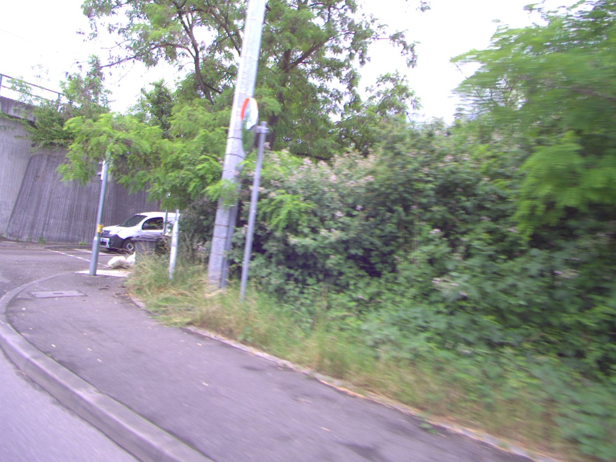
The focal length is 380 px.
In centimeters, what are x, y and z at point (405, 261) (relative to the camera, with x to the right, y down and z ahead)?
(148, 46, 583)

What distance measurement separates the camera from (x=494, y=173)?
5.77 metres

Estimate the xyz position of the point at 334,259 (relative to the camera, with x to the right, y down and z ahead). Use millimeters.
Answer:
(390, 416, 5680)

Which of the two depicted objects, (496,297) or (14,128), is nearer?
(496,297)

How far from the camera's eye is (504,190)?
5041mm

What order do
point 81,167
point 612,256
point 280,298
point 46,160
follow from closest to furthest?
point 612,256 → point 280,298 → point 81,167 → point 46,160

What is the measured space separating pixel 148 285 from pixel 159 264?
118cm

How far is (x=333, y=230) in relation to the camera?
5.85 m

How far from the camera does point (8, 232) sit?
17036mm

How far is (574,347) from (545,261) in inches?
40.5

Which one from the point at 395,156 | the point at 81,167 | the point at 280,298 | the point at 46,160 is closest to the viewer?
the point at 395,156

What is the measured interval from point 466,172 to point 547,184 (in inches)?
55.8

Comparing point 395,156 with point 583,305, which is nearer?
point 583,305

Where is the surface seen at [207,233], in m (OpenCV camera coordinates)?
(-2.23, 0.07, 8.37)

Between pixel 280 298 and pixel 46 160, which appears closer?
pixel 280 298

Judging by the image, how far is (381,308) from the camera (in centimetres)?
582

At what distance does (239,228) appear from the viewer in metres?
7.68

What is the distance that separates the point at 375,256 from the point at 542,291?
92.3 inches

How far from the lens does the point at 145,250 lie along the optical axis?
8.74 meters

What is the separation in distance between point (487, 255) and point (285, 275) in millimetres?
3186

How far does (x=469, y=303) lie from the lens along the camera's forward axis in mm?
5002

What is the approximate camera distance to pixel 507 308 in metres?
4.50

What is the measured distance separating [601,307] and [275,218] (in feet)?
15.2
